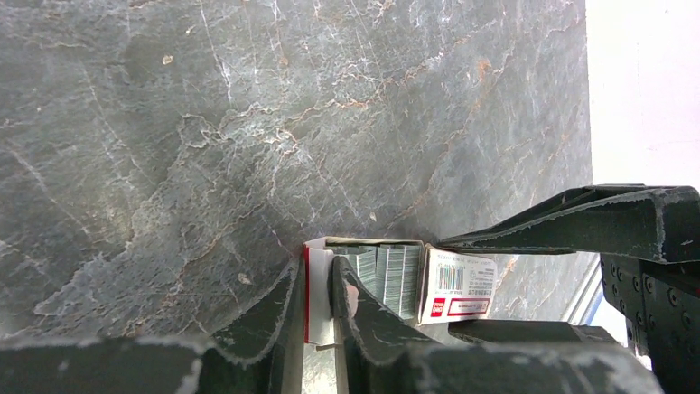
Prompt: how much further forward from the fingertips to the box @ (456, 276)
A. 1.4 cm B. 0.4 cm C. 2.6 cm D. 0.7 cm
Response: C.

Prompt: Can you confirm the jaws are lined up with the box @ (456, 276) to within 3.7 cm?
A. No B. Yes
Response: A.

